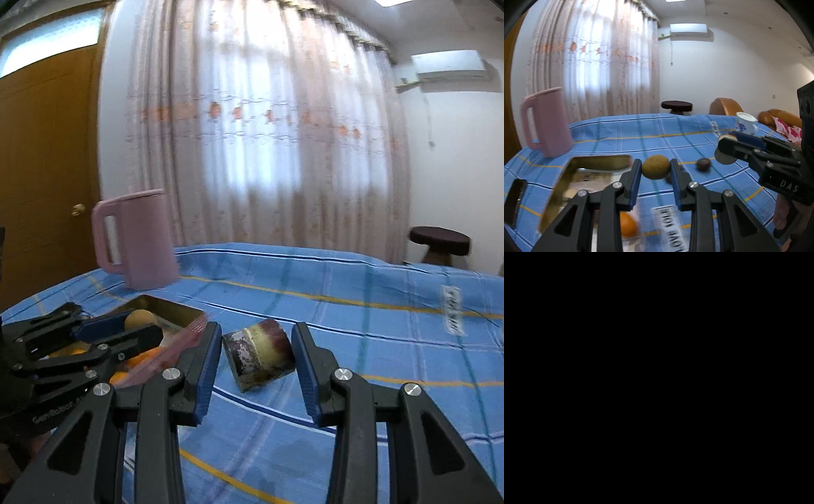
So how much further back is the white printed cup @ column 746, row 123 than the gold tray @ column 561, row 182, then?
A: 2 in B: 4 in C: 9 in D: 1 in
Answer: C
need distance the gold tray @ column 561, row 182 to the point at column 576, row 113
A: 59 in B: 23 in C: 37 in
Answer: C
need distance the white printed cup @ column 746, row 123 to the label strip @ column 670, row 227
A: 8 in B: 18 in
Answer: B
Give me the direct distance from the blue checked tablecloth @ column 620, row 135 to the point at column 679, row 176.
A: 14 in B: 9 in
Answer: A
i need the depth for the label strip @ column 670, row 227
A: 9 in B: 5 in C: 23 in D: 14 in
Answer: B
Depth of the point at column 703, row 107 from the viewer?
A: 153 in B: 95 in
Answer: B
